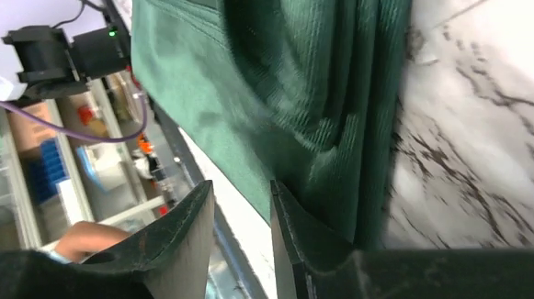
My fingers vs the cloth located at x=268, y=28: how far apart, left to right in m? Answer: 0.009 to the right
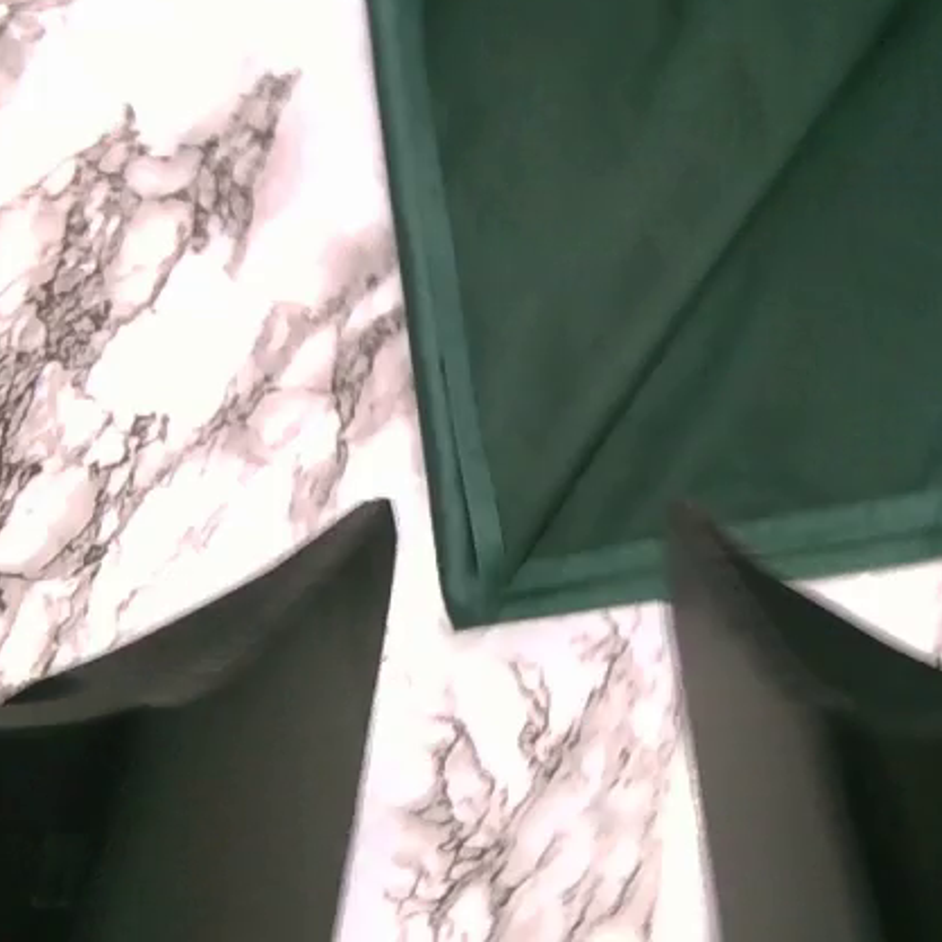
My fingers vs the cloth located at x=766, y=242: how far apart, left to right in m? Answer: 0.074 to the right
